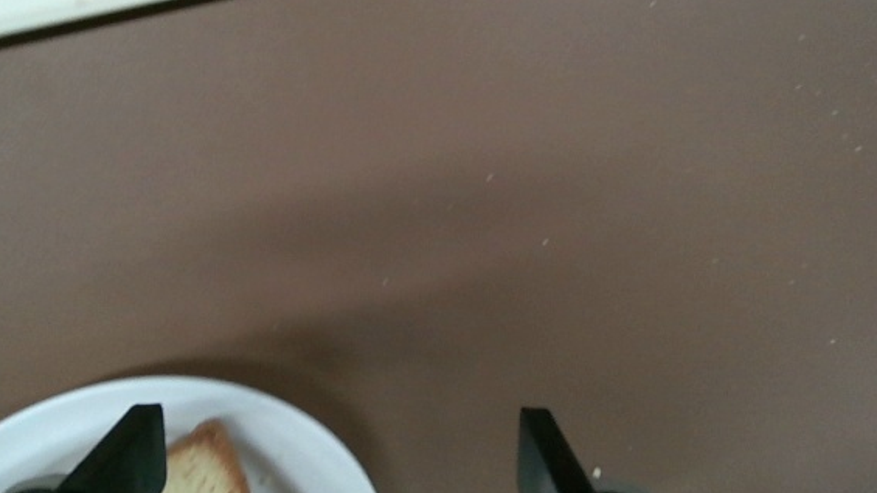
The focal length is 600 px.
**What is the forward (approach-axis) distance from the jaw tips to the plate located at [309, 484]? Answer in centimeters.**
11.4

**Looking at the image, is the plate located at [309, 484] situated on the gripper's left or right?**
left

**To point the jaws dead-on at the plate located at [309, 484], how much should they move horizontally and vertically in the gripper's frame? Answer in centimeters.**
left by 2.5, down by 8.9

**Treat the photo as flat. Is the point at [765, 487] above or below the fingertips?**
below

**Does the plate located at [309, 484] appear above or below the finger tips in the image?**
below

